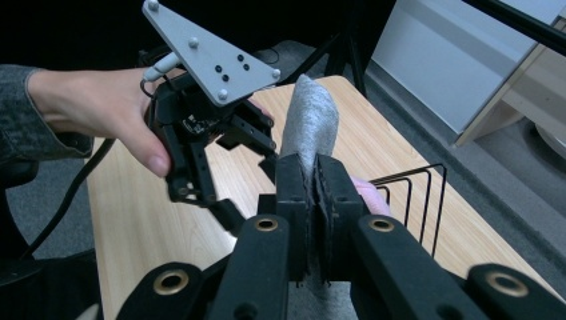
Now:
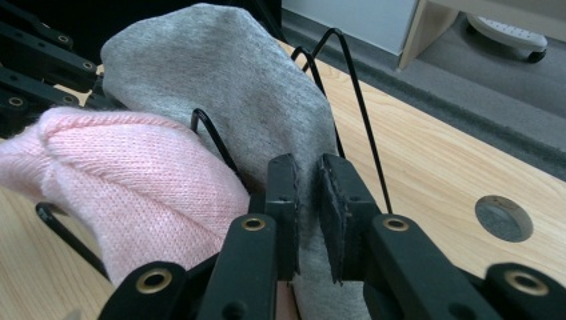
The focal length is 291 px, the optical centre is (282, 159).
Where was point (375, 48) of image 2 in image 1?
[440, 120]
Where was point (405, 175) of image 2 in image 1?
[443, 239]
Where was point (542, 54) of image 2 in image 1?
out of view
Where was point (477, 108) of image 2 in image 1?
[514, 205]
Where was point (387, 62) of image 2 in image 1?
[446, 135]
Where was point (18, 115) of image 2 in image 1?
hidden
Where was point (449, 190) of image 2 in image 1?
[468, 259]
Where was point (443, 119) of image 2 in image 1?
[480, 203]
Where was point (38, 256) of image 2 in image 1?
hidden
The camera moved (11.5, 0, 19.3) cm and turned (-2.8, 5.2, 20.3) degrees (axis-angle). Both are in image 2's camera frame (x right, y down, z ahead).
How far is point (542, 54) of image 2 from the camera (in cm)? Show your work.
Match in image 1: out of view, so can't triangulate
Estimated depth ≈ 135.9 cm
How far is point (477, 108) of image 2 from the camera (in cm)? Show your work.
Match in image 1: (514, 205)
Lens distortion: small
Corrected for the turn = (514, 205) rotated by (2.8, -5.2, -20.3) degrees = (473, 115)
Shift in y = 115 - 108 = 7 px, too small to triangulate
Estimated depth ≈ 120.7 cm
